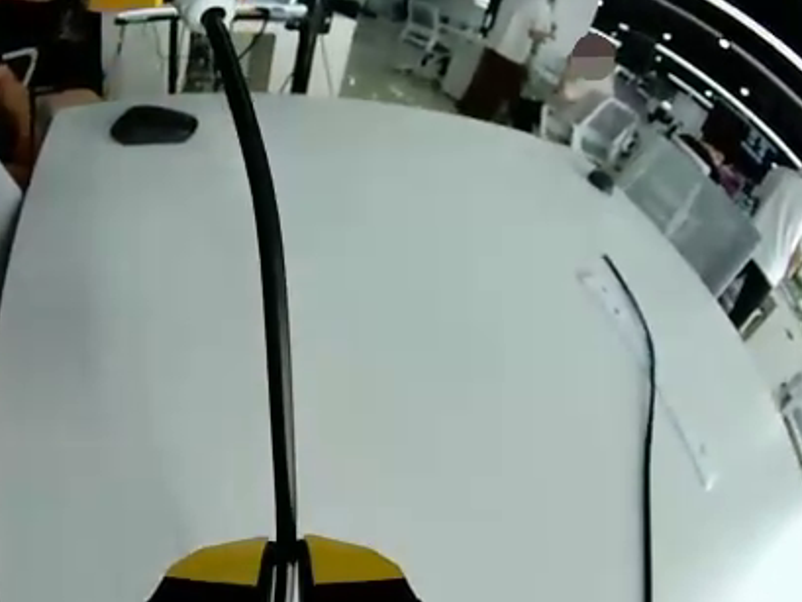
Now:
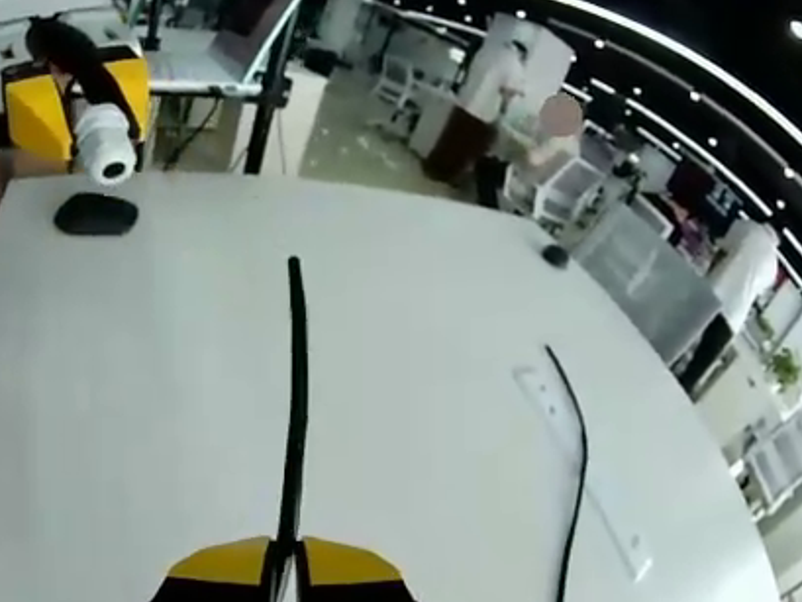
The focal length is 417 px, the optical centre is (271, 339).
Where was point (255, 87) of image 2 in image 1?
[302, 8]
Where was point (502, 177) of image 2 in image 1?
[538, 116]
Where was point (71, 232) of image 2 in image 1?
[128, 142]
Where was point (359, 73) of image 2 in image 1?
[384, 21]
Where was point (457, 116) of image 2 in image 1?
[488, 58]
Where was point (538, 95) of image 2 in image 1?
[568, 37]
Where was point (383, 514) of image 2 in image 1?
[478, 393]
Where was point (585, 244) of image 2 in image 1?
[624, 179]
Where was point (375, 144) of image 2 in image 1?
[406, 89]
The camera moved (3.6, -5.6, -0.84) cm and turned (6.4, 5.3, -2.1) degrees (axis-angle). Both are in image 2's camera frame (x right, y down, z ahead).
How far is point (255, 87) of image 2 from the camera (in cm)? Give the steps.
Same point in image 1: (302, 8)
Lens distortion: too large to triangulate
Estimated depth: about 51.8 cm
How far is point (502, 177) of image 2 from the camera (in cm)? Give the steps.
Same point in image 1: (538, 116)
Lens distortion: too large to triangulate
Estimated depth: about 249.5 cm
